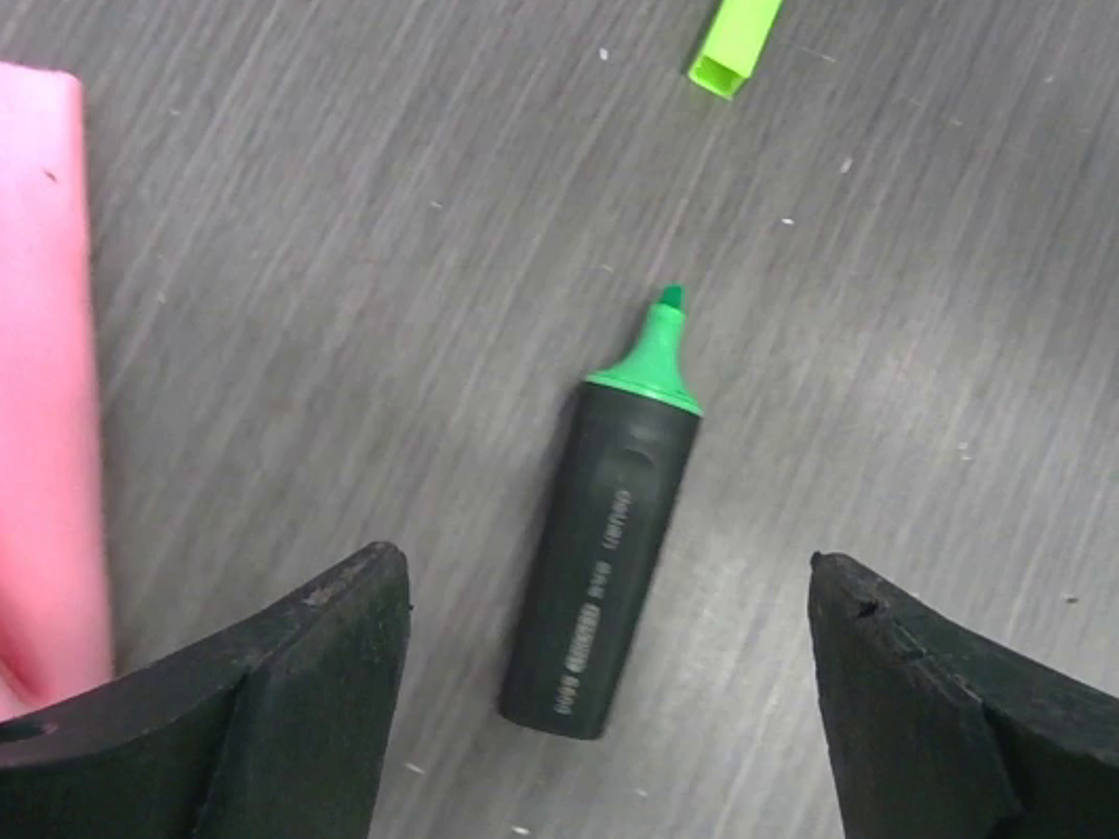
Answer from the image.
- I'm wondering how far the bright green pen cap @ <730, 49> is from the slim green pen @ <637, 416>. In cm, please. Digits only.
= 8.7
